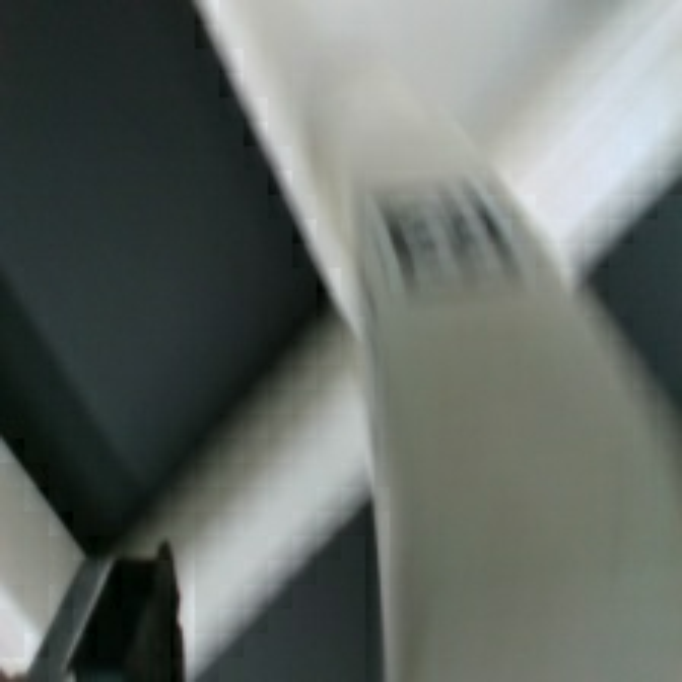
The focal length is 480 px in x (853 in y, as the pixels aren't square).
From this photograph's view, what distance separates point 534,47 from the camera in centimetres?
16.5

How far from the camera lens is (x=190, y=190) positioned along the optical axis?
0.563 feet

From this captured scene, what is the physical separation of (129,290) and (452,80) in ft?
0.410

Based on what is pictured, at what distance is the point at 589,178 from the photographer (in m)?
0.153

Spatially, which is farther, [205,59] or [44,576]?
[44,576]

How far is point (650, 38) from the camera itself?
0.543 ft

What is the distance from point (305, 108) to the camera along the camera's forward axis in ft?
0.538

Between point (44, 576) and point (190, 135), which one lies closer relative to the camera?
point (190, 135)

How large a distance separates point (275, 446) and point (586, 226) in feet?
0.397

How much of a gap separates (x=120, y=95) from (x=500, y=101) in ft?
0.426

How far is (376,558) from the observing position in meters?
0.228

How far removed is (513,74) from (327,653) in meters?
0.173

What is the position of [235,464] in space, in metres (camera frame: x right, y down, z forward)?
(-0.046, 0.030, 0.200)

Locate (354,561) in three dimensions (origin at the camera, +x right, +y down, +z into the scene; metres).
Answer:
(0.004, 0.060, 0.227)

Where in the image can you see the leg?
(488, 427)

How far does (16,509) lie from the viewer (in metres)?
0.192

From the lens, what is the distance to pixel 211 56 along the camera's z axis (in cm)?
16.0

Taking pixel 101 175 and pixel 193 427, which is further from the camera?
pixel 193 427
